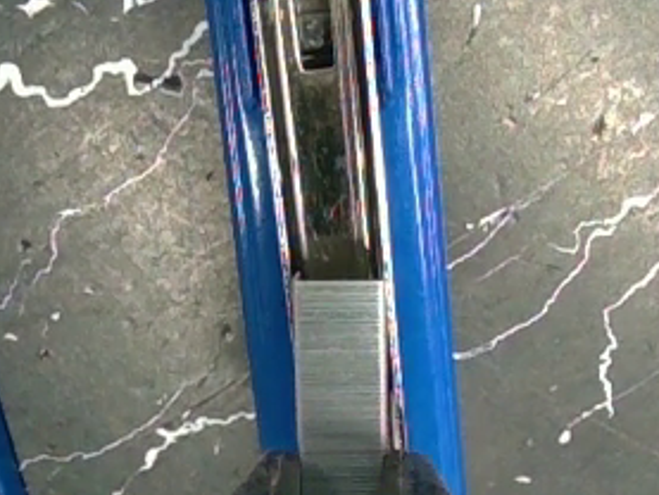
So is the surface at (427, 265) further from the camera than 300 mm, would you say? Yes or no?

No

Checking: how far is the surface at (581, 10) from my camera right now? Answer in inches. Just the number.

6.5

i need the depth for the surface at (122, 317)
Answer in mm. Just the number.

183

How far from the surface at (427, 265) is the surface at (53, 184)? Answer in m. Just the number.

0.064

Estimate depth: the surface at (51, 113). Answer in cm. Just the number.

17.3

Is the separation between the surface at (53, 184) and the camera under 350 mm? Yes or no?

Yes

